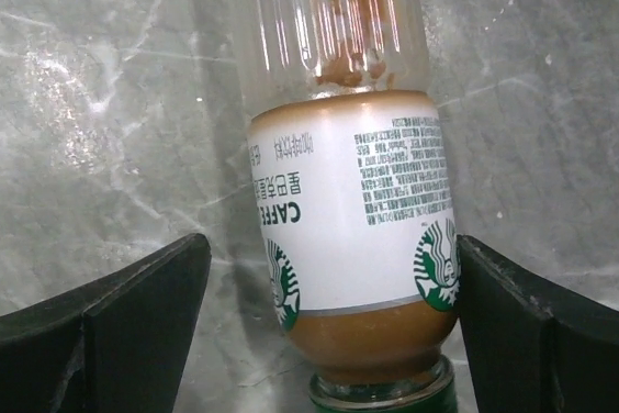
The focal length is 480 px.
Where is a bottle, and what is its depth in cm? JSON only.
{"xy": [347, 156], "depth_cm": 10.8}
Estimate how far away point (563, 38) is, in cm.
17.3
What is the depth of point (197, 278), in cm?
14.2
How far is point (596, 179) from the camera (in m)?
0.173
